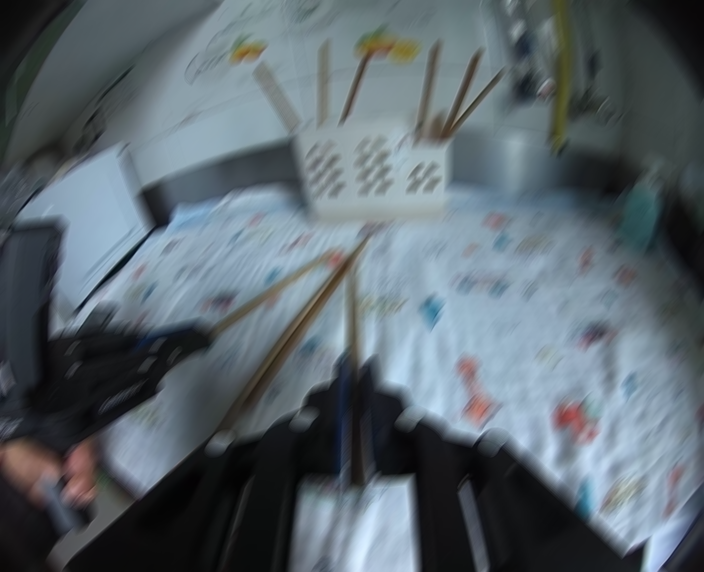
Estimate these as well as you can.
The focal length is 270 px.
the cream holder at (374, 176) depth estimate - 30.9 centimeters
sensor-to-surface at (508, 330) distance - 19.3 centimeters
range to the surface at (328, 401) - 8.9 centimeters
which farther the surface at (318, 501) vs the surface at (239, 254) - The surface at (239, 254)
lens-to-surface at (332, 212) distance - 35.4 centimeters
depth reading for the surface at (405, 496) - 11.8 centimeters
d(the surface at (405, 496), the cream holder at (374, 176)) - 32.2 centimeters
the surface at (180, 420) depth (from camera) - 16.8 centimeters
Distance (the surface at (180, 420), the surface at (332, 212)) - 30.4 centimeters
